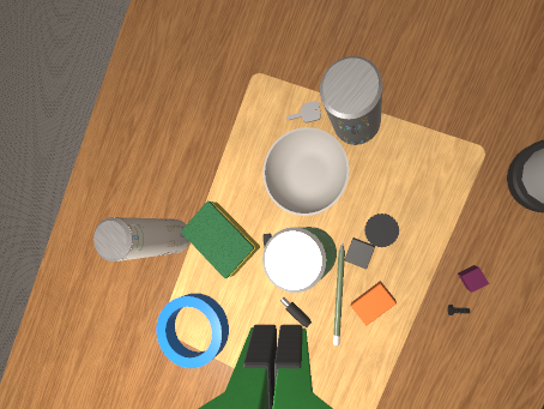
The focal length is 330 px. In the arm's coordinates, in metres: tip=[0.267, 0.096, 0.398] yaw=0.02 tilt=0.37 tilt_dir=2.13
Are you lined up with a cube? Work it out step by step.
Cube: pixel (360, 253)
Where the gripper would land: (351, 257)
Error right in the picture ≈ 0.010 m
Error up in the picture ≈ 0.005 m
Picture right, in the arm's axes = (cos(yaw), sin(yaw)) = (cos(0.02), sin(0.02)) = (1.000, 0.020)
Picture up, in the arm's axes = (-sin(yaw), cos(yaw)) = (-0.020, 1.000)
Move = error right * picture right + error up * picture up = 0.010 * (1.000, 0.020) + 0.005 * (-0.020, 1.000) = (0.010, 0.005) m
New position = tip + move = (0.267, 0.096) + (0.010, 0.005) = (0.277, 0.101) m
Distance to move = sqrt(0.010^2 + 0.005^2) = 0.011 m
Lined up (within 0.02 m)? 0.011 < 0.02, so yes
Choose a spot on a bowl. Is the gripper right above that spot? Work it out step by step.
Bowl: pixel (306, 172)
Where the gripper would land: (351, 257)
Error right in the picture ≈ -0.069 m
Error up in the picture ≈ 0.117 m
Picture right, in the arm's axes = (cos(yaw), sin(yaw)) = (cos(0.02), sin(0.02)) = (1.000, 0.020)
Picture up, in the arm's axes = (-sin(yaw), cos(yaw)) = (-0.020, 1.000)
Move = error right * picture right + error up * picture up = -0.069 * (1.000, 0.020) + 0.117 * (-0.020, 1.000) = (-0.071, 0.116) m
New position = tip + move = (0.267, 0.096) + (-0.071, 0.116) = (0.196, 0.212) m
Distance to move = sqrt((-0.071)^2 + 0.116^2) = 0.136 m
Lined up (within 0.02 m)? 0.136 >= 0.02, so no
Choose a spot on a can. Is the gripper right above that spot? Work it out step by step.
Can: pixel (298, 258)
Where the gripper would land: (351, 257)
Error right in the picture ≈ -0.053 m
Error up in the picture ≈ 0.004 m
Picture right, in the arm's axes = (cos(yaw), sin(yaw)) = (cos(0.02), sin(0.02)) = (1.000, 0.020)
Picture up, in the arm's axes = (-sin(yaw), cos(yaw)) = (-0.020, 1.000)
Move = error right * picture right + error up * picture up = -0.053 * (1.000, 0.020) + 0.004 * (-0.020, 1.000) = (-0.053, 0.003) m
New position = tip + move = (0.267, 0.096) + (-0.053, 0.003) = (0.214, 0.099) m
Distance to move = sqrt((-0.053)^2 + 0.003^2) = 0.053 m
Lined up (within 0.02 m)? 0.053 >= 0.02, so no
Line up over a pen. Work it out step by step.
Pen: pixel (339, 295)
Where the gripper would land: (351, 257)
Error right in the picture ≈ -0.018 m
Error up in the picture ≈ -0.057 m
Picture right, in the arm's axes = (cos(yaw), sin(yaw)) = (cos(0.02), sin(0.02)) = (1.000, 0.020)
Picture up, in the arm's axes = (-sin(yaw), cos(yaw)) = (-0.020, 1.000)
Move = error right * picture right + error up * picture up = -0.018 * (1.000, 0.020) + (-0.057) * (-0.020, 1.000) = (-0.017, -0.057) m
New position = tip + move = (0.267, 0.096) + (-0.017, -0.057) = (0.250, 0.039) m
Distance to move = sqrt((-0.017)^2 + (-0.057)^2) = 0.059 m
Lined up before the move (within 0.02 m)? 0.059 >= 0.02, so no
